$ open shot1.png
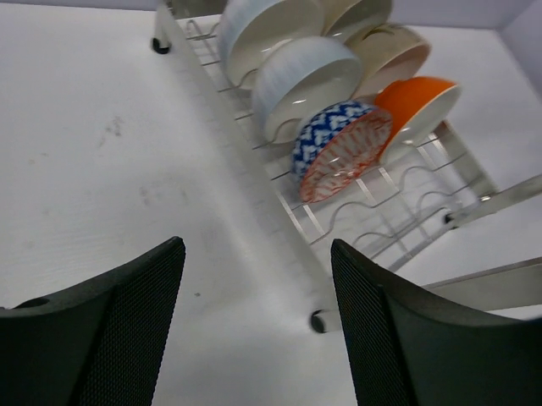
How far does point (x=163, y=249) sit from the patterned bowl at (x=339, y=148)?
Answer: ~22.0 centimeters
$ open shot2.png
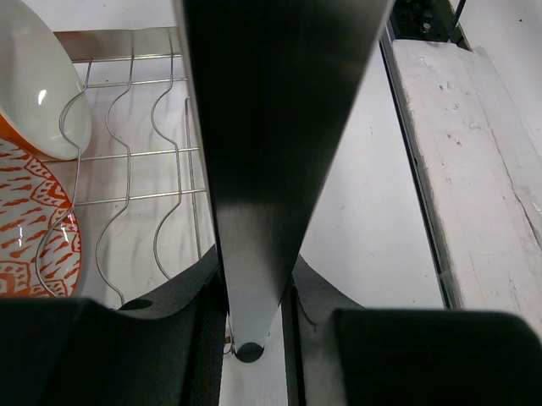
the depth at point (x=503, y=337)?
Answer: It's about 3.3 centimeters away.
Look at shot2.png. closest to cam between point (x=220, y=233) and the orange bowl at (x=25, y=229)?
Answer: Point (x=220, y=233) sits closer.
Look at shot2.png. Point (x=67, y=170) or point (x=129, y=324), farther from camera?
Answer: Point (x=67, y=170) is deeper.
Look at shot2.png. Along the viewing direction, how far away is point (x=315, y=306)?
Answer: That's 7.6 centimeters.
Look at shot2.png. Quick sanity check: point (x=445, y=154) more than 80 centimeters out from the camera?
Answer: No.
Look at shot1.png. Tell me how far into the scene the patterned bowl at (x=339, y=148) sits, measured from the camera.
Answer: Around 30.7 centimeters.
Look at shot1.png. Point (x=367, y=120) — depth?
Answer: Point (x=367, y=120) sits about 29.5 centimeters away.
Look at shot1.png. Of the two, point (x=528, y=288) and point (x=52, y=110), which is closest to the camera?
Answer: Point (x=528, y=288) sits closer.
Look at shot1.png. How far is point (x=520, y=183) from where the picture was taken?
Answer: I'd say 36.0 centimeters.
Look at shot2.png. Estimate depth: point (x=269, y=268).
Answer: It's about 9.2 centimeters away.
